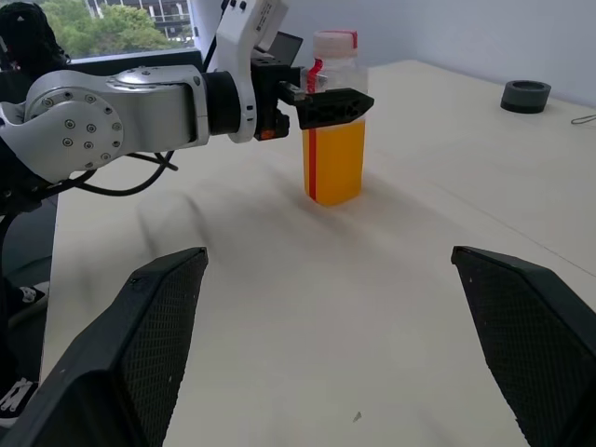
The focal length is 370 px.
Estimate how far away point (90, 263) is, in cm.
33.2
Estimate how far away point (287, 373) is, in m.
0.23
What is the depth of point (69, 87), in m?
0.23
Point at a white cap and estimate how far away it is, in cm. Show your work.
Location: (330, 44)
Opposite edges: (313, 45), (357, 45)
Apparent size = 357 − 313 = 44 px
Physical size ≈ 3.9 cm
Distance = focal length × physical size / apparent size = 370 × 3.9 / 44 = 32.8 cm
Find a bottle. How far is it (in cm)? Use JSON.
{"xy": [331, 149], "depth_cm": 36.2}
